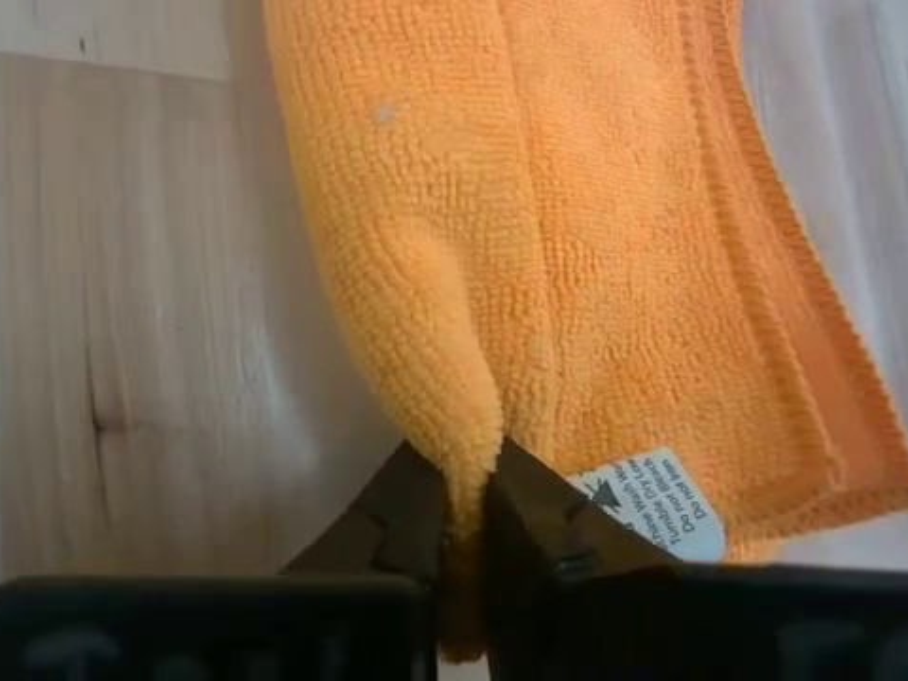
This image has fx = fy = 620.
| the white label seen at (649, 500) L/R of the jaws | right |
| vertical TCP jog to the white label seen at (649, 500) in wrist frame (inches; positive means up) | -0.5 |
